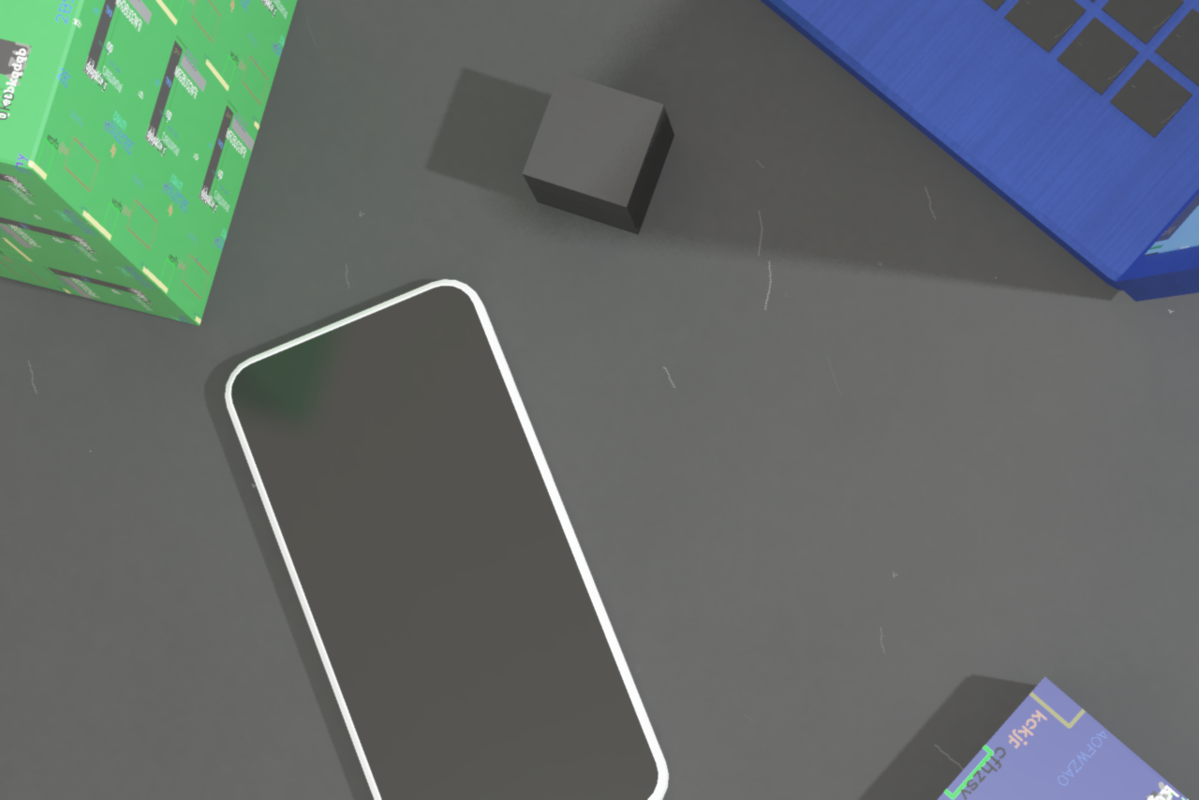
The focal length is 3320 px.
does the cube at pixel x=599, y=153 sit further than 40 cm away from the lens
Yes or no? Yes.
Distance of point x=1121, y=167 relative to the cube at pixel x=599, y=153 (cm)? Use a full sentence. A string stretched from the cube at pixel x=599, y=153 to point x=1121, y=167 would measure 14.4 cm.
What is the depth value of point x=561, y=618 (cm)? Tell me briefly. The camera's distance to point x=561, y=618 comes out to 90.9 cm.
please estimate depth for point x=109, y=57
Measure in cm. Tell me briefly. Looking through the camera, point x=109, y=57 is about 81.6 cm away.
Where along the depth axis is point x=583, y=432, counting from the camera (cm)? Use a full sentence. In this image, the depth of point x=583, y=432 is roughly 92.7 cm.
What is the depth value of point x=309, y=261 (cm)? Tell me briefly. Point x=309, y=261 lies at roughly 94.7 cm from the camera.
